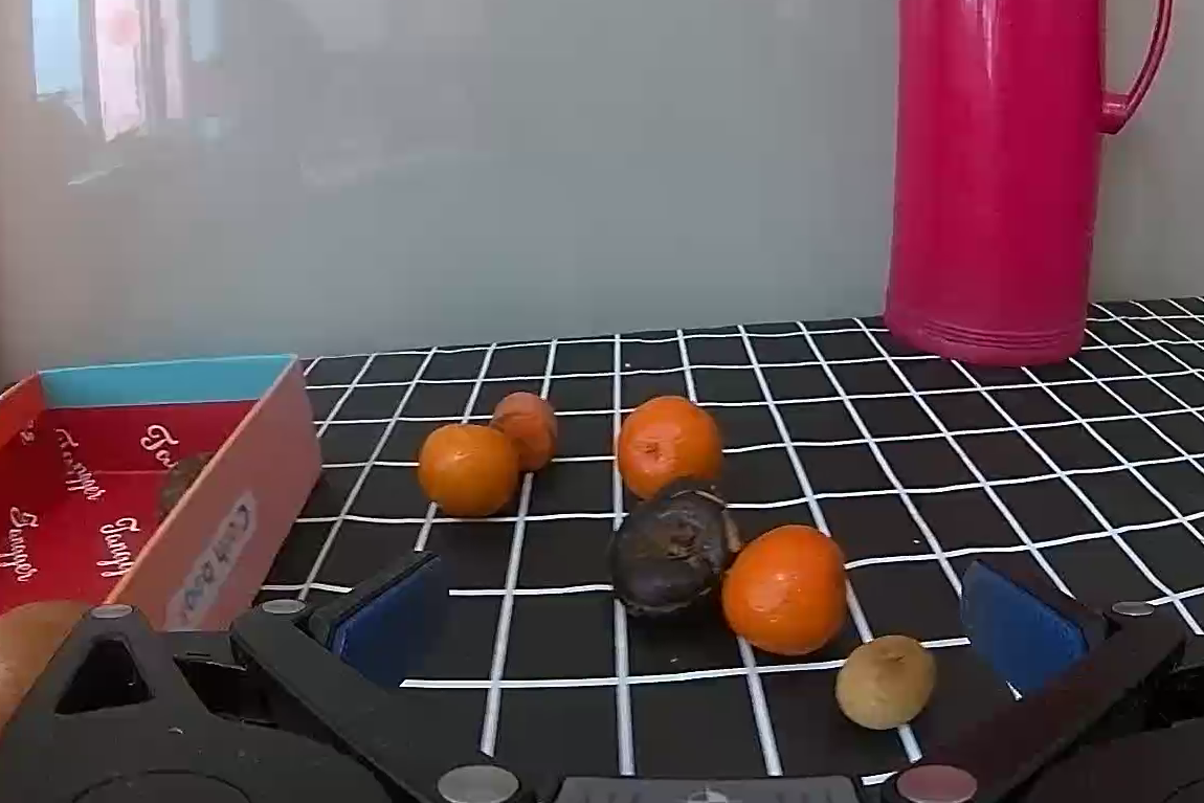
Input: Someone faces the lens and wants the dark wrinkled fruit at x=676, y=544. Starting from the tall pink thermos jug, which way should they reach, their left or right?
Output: Right
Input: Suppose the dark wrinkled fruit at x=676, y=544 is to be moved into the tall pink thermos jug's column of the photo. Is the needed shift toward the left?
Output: No
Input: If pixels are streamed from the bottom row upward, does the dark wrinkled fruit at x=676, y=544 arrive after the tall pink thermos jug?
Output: No
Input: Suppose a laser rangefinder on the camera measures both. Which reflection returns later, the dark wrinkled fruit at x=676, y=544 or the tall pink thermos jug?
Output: The tall pink thermos jug
